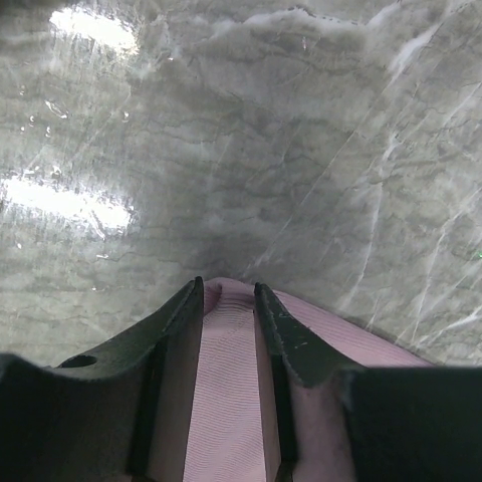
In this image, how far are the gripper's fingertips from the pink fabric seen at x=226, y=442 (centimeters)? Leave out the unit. 10.2
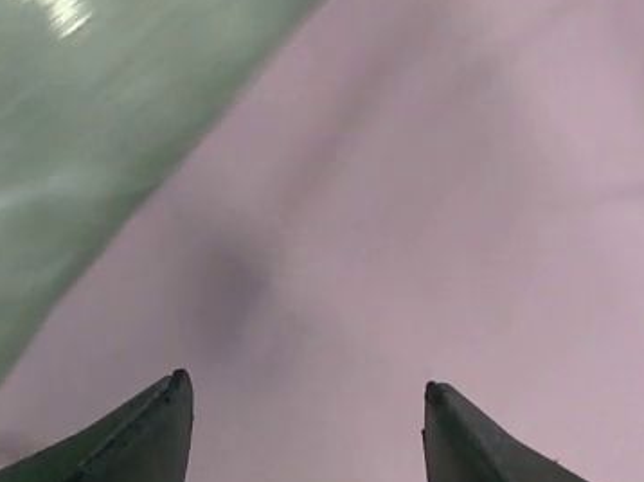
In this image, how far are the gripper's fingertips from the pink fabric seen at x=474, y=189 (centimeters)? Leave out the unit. 16.8
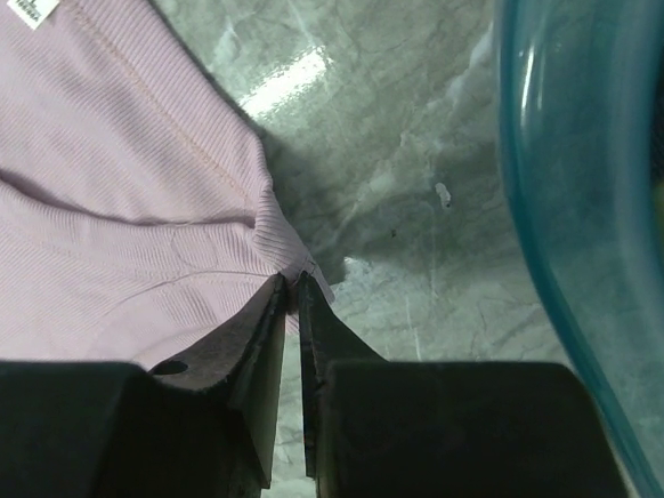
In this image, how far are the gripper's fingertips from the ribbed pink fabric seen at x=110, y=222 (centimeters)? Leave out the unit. 8.7
